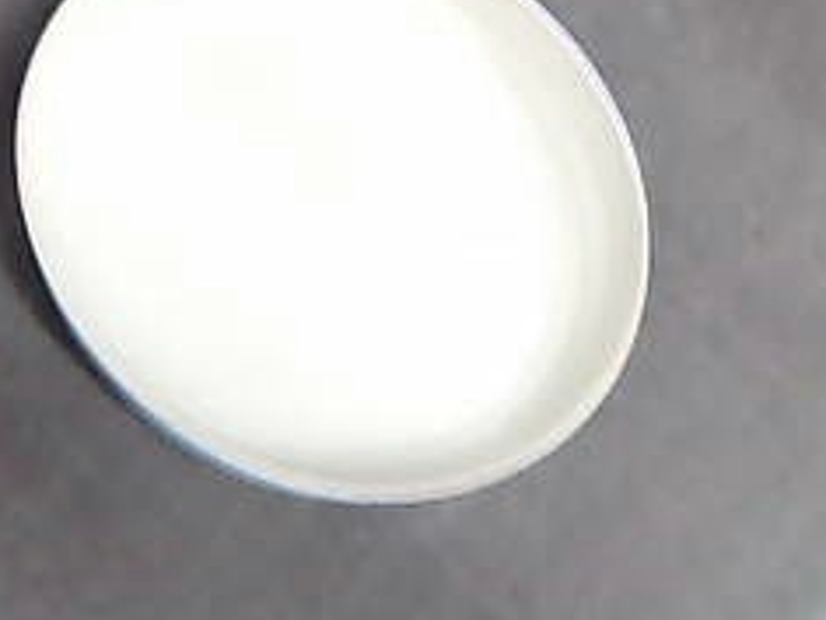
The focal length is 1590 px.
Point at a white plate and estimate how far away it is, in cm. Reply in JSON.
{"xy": [330, 194], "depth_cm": 51.1}
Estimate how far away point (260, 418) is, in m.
0.480
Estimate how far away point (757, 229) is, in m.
0.569
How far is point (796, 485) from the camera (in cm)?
54.0
